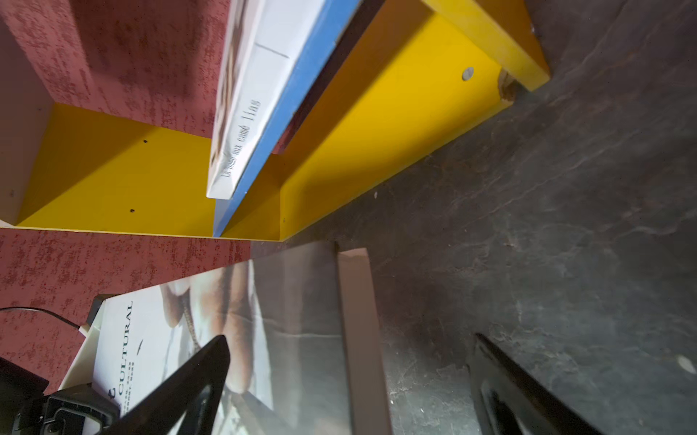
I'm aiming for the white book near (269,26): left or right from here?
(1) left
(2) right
(1) left
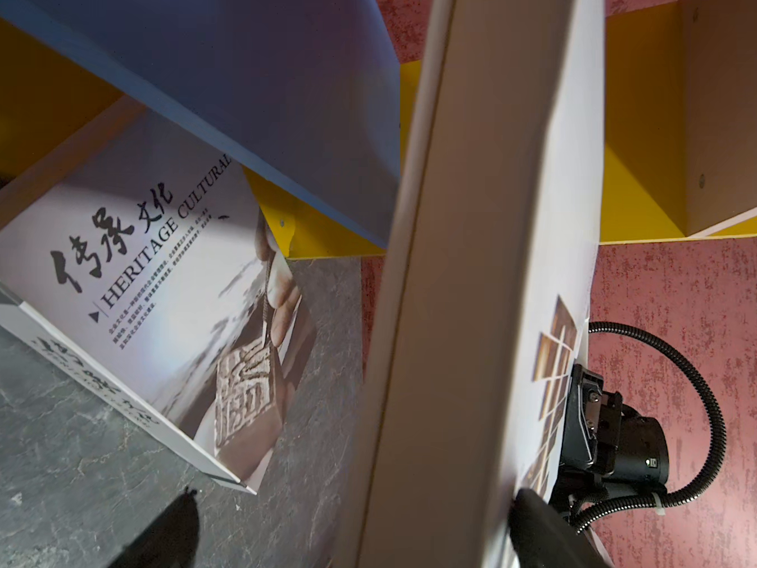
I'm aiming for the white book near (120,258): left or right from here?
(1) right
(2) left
(2) left
